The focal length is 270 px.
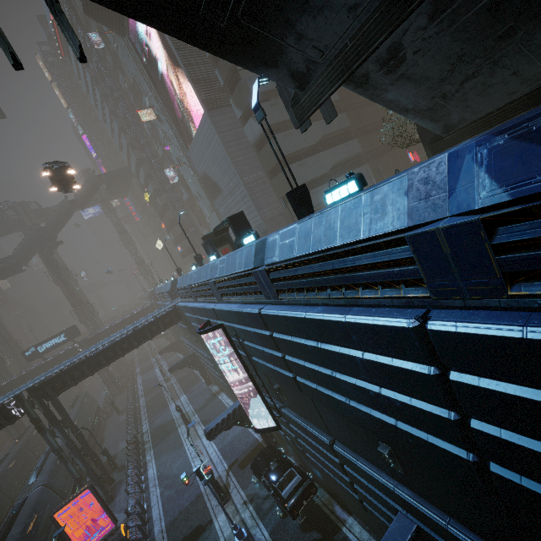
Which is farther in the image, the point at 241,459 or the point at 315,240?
the point at 241,459

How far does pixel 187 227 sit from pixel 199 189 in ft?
41.1

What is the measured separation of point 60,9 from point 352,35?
632 centimetres

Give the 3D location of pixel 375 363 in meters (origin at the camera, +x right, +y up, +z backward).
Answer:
(2.21, -1.96, -5.67)

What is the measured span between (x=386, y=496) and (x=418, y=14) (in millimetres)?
13563

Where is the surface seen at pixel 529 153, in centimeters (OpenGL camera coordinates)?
(286, 129, -299)

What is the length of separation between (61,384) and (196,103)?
40.6 m

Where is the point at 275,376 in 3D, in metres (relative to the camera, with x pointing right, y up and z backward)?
(0.24, -4.59, -11.70)

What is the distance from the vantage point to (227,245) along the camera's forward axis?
64.0 feet

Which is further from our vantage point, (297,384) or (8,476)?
(8,476)

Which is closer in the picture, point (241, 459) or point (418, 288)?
point (418, 288)

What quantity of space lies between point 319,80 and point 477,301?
6855mm

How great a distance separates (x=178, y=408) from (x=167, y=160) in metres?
37.7

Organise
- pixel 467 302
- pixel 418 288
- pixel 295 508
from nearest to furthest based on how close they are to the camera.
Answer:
1. pixel 467 302
2. pixel 418 288
3. pixel 295 508

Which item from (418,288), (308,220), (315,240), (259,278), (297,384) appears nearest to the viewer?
(418,288)

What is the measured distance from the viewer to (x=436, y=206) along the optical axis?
13.3 ft

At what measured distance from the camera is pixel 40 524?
62.6ft

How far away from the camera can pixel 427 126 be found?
10742 mm

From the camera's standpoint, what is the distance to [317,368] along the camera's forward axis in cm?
809

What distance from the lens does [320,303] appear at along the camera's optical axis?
22.9ft

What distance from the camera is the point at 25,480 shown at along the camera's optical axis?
3033 centimetres

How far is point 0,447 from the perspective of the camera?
55.1 meters

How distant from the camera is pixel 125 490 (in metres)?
21.5
